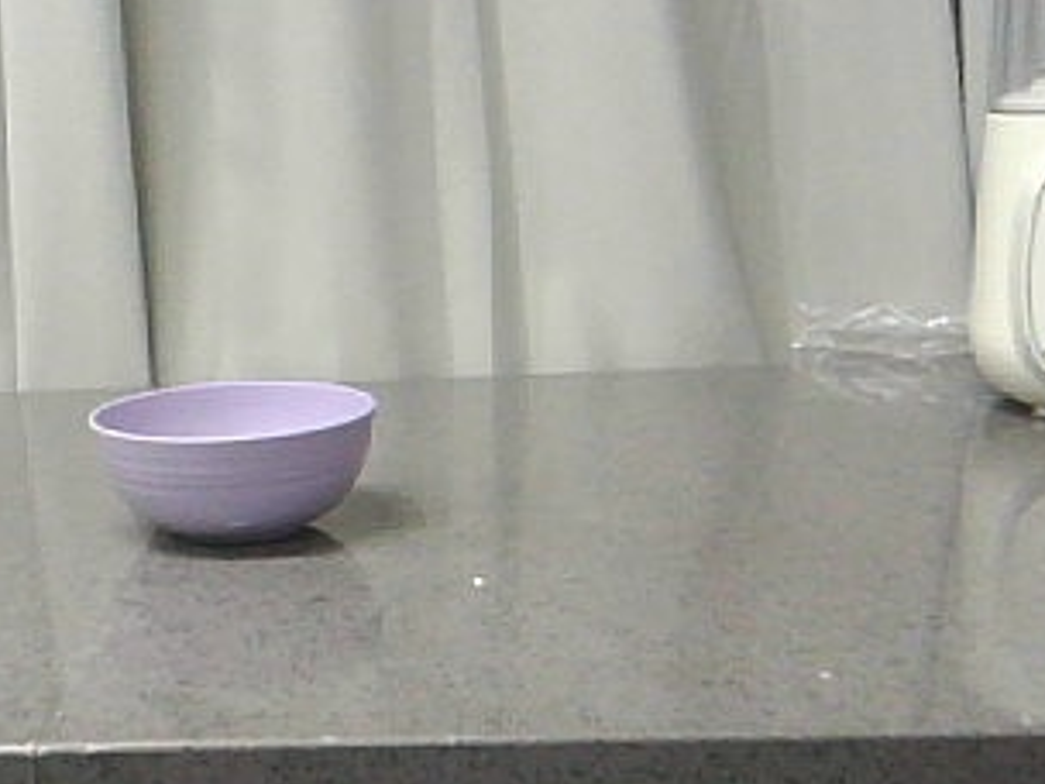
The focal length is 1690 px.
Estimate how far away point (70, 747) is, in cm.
55.8
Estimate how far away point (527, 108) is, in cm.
114.7
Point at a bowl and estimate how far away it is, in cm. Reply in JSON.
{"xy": [214, 459], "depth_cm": 72.9}
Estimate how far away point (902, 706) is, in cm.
55.7
